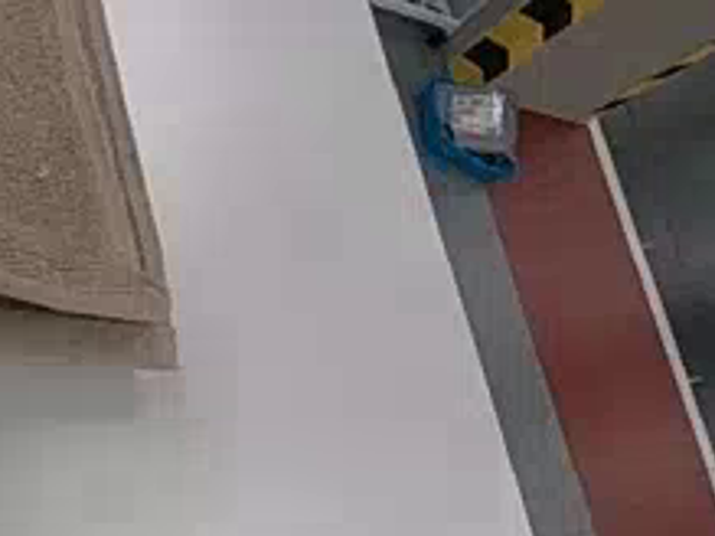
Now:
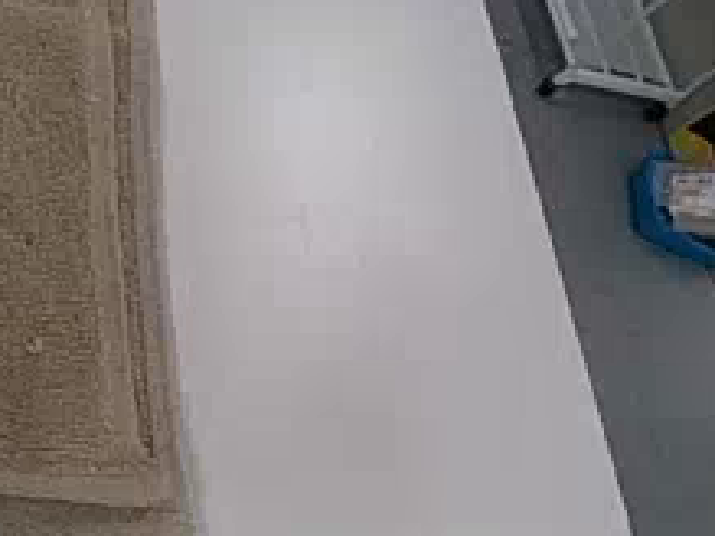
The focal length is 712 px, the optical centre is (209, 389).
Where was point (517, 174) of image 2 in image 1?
[370, 50]
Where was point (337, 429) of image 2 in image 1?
[255, 255]
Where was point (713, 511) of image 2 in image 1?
[492, 389]
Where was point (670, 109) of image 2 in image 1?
[449, 36]
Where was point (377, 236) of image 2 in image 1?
[267, 95]
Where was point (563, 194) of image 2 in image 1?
hidden
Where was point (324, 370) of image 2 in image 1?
[239, 206]
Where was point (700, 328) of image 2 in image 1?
[478, 234]
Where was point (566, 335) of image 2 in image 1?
[416, 186]
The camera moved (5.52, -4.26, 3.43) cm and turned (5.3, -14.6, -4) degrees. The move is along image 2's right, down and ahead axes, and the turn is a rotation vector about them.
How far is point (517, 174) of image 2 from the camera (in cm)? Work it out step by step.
In image 1: (370, 50)
Lens distortion: small
With the camera's turn undone = (370, 50) rotated by (-5.3, 14.6, 4) degrees = (589, 118)
Disparity in x = 589 - 517 = 72 px
Pixels from centre = 589 - 209 = 380 px
Depth = (focal length * move right - pixels from centre * move ahead) / disparity = (712 * 5.52 - 380 * 3.43) / 72 = (3930.24 - 1303.4) / 72 = 2626.84 / 72 = 36.5 cm
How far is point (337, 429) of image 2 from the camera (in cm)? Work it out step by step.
In image 1: (255, 255)
Lens distortion: small
With the camera's turn undone = (255, 255) rotated by (-5.3, 14.6, 4) degrees = (450, 328)
Disparity in x = 450 - 337 = 113 px
Pixels from centre = 450 - 209 = 241 px
Depth = (focal length * move right - pixels from centre * move ahead) / disparity = (712 * 5.52 - 241 * 3.43) / 113 = (3930.24 - 826.63) / 113 = 3103.61 / 113 = 27.5 cm
